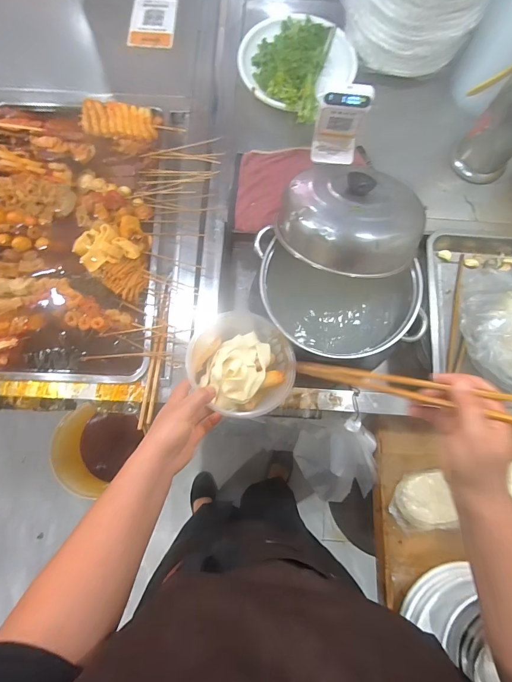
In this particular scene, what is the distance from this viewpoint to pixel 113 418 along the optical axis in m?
1.24

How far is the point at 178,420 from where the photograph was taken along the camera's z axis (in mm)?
446

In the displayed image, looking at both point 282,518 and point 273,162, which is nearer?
point 273,162

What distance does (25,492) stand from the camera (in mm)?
1346

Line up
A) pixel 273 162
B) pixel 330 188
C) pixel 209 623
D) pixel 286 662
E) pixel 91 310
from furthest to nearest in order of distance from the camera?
pixel 273 162, pixel 91 310, pixel 330 188, pixel 209 623, pixel 286 662

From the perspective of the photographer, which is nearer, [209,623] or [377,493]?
[209,623]

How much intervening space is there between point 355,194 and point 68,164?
0.59 metres

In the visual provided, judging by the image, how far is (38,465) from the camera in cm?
137.4

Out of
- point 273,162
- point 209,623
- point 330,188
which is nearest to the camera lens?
point 209,623

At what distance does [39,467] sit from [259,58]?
1.57 meters

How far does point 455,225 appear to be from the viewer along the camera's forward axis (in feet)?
2.29

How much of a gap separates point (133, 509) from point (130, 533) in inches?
0.95

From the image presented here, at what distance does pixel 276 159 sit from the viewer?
28.24 inches

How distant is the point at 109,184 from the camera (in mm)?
698

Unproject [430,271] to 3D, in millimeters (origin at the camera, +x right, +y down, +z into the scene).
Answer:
(341, -136, 665)

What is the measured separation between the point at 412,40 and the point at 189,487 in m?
1.52

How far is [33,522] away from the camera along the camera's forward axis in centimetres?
131.8

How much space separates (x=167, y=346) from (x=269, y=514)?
791mm

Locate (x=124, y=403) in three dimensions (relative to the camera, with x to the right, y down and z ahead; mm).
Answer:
(-237, 113, 612)

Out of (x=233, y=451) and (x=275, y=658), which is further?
(x=233, y=451)

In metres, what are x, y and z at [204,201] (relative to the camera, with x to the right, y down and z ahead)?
(-0.106, -0.286, 0.694)

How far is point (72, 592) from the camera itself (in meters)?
0.33

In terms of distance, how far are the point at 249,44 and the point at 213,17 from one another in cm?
14.9
